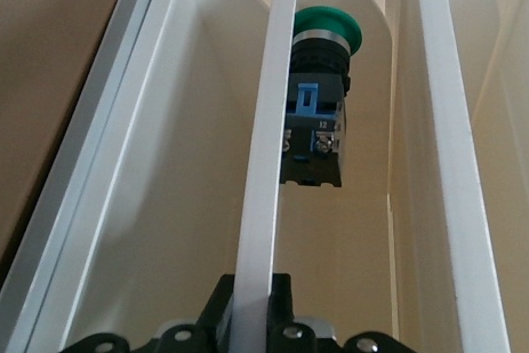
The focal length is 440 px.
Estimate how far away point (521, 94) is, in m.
0.254
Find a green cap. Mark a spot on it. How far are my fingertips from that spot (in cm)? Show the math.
Where the fingertips would meet: pixel (253, 300), depth ~ 16.4 cm
Green cap: pixel (335, 19), depth ~ 20.8 cm
Forward = object depth - fingertip depth = 20.8 - 16.4 = 4.4 cm
Right of the fingertips ~ 3.6 cm
Down from the fingertips ~ -11.5 cm
Total distance = sqrt(forward**2 + right**2 + down**2) = sqrt(4.4**2 + 3.6**2 + (-11.5)**2) = 12.8 cm
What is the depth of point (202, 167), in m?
0.280
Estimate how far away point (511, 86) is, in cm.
26.9
